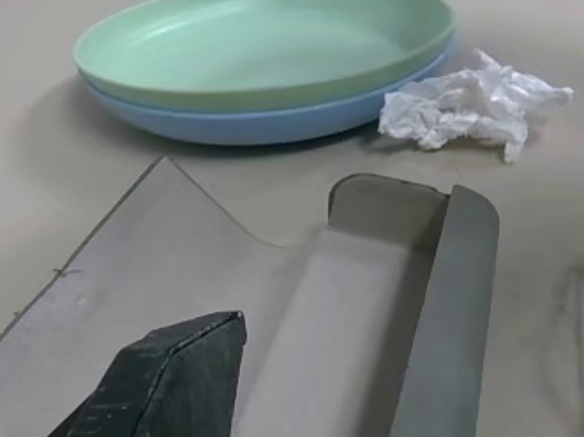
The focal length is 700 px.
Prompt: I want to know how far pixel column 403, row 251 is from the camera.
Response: 22.0 cm

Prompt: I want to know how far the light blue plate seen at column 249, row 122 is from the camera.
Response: 27.9 cm

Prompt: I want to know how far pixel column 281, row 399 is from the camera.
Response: 18.0 cm

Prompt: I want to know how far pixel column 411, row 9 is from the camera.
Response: 37.9 cm

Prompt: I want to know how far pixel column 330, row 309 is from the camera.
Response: 20.4 cm

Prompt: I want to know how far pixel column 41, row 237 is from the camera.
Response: 25.7 cm

